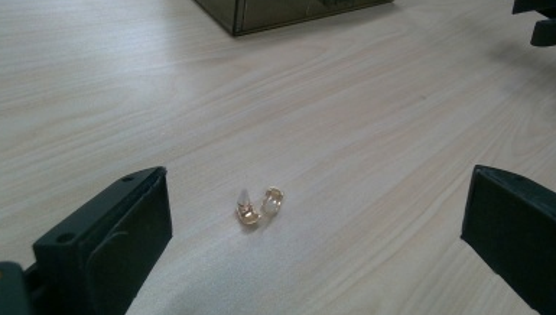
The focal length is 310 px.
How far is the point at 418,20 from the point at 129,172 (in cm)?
34.8

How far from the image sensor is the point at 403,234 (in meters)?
0.175

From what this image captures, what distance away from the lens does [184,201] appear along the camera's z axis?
0.528 feet

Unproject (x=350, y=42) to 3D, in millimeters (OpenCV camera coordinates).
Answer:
(67, -107, 290)

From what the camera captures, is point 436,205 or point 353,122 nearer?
point 436,205

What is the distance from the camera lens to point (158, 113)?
0.192 metres

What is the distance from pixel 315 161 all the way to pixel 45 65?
177mm

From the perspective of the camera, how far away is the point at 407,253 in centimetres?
16.8

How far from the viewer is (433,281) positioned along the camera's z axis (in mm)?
161

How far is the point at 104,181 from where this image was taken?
159mm

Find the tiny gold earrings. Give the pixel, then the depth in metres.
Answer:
[273,201], 0.170 metres

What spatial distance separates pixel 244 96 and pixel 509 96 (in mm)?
257

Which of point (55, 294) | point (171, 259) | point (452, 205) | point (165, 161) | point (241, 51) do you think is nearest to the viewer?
point (55, 294)

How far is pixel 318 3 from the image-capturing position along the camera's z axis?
29.2cm

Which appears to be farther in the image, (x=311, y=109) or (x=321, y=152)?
(x=311, y=109)

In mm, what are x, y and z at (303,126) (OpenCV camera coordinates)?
(18, -21, 211)

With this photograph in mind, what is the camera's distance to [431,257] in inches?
6.65

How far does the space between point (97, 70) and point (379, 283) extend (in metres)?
0.210
